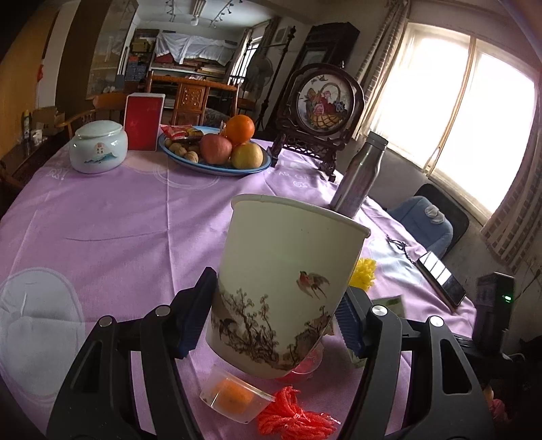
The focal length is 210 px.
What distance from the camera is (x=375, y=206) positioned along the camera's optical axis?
53.8 centimetres

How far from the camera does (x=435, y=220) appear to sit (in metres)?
0.77

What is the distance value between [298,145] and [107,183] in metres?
0.48

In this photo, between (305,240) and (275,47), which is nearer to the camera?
(305,240)

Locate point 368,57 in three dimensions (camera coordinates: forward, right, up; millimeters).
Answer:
(1001, 653, 1088)

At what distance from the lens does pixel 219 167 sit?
15.16 inches

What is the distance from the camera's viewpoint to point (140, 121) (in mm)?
354

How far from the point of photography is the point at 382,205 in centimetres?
118.9

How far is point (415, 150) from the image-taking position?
0.97 metres

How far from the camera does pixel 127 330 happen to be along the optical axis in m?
0.06

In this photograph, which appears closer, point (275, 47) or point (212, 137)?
point (212, 137)

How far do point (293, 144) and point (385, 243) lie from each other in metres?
0.35

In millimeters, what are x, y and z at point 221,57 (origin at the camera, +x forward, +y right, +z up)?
(3268, -1031, 3267)

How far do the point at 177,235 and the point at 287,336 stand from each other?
204 millimetres

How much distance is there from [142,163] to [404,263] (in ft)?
1.84

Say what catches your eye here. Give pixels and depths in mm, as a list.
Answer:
- paper cup [281, 280]: 78 mm
- framed ornament [322, 108]: 511 mm
- blue fruit plate [219, 169]: 384 mm
- ceramic jar [98, 146]: 241 mm
- red box [143, 122]: 359 mm
- phone [440, 273]: 338 mm

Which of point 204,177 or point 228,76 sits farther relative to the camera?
point 228,76

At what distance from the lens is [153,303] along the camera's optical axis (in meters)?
0.16
